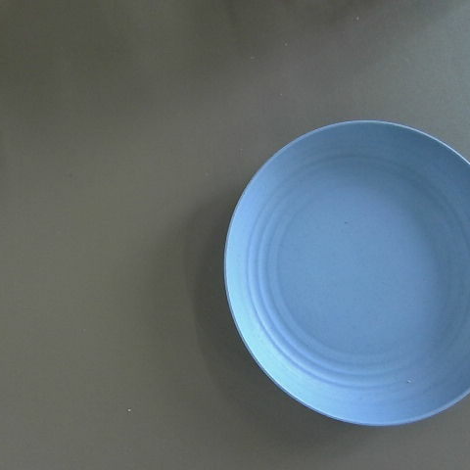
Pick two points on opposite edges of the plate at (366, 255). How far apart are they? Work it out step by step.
Real size ≈ 22.6 cm
Edges: (366, 121), (366, 424)
Size in pixels = 424 − 121 = 303 px
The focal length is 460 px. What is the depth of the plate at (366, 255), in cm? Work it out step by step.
Distance = focal length × real size / size in pixels = 460 × 22.6 / 303 = 34.3 cm
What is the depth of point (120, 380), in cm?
34.5
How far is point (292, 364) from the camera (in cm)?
34.6
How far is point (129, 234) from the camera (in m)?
0.359
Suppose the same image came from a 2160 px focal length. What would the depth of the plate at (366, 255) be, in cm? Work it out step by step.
Distance = focal length × real size / size in pixels = 2160 × 22.6 / 303 = 161.1 cm
